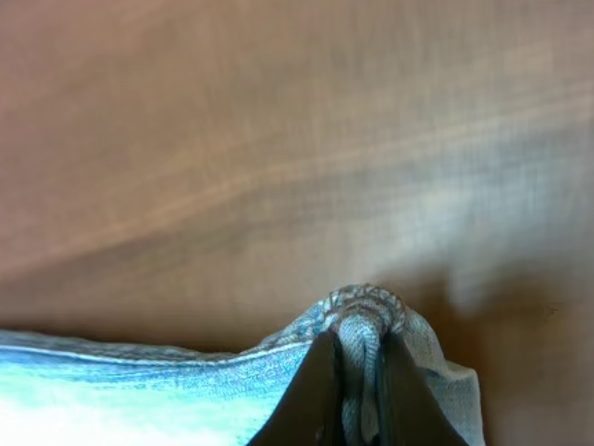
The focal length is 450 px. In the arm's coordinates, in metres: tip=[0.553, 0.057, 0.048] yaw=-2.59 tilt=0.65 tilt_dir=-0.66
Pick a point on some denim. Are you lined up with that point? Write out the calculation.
Denim: at (19, 388)
Spot straight below the gripper: (400, 330)
Error right in the image ≈ -0.160 m
Error up in the image ≈ -0.029 m
Image right, in the arm's axes = (cos(yaw), sin(yaw)) = (cos(-2.59), sin(-2.59)) = (-0.852, -0.524)
Image up, in the arm's axes = (-sin(yaw), cos(yaw)) = (0.524, -0.852)
Move = error right * image right + error up * image up = -0.160 * (-0.852, -0.524) + (-0.029) * (0.524, -0.852) = (0.121, 0.109) m
Goal = tip + move = (0.553, 0.057) + (0.121, 0.109) = (0.674, 0.166) m
Length of the move = sqrt(0.121^2 + 0.109^2) = 0.163 m
Lined up (within 0.02 m)? 0.163 >= 0.02, so no
